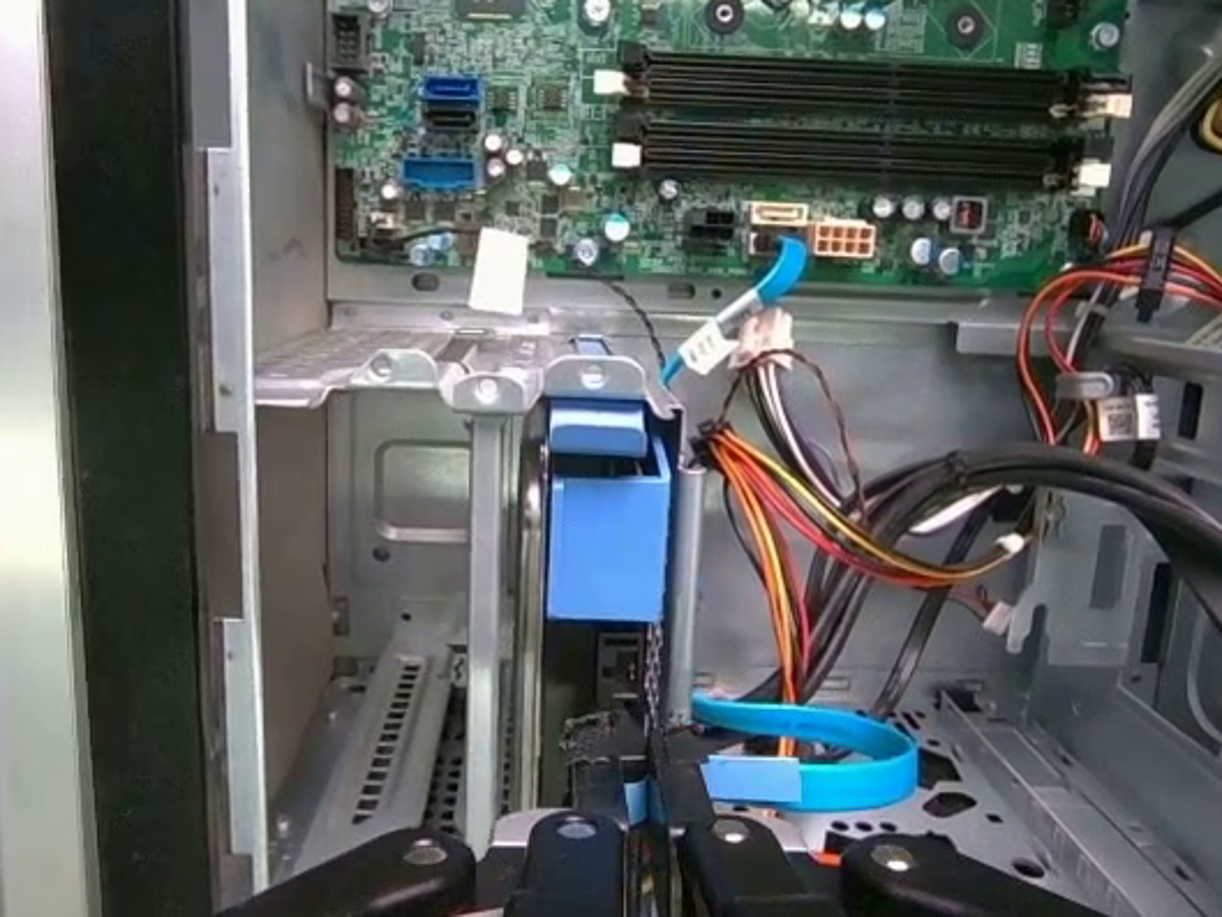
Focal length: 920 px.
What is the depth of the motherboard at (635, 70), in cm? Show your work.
True size: about 24.8 cm
Edges: (329, 70), (1116, 70)
Apparent size = 1116 - 329 = 787 px
Distance from the camera = focal length * true size / apparent size = 920 * 24.8 / 787 = 29.0 cm
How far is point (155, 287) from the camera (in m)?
0.140
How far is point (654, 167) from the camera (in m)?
0.286
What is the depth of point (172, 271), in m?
0.140
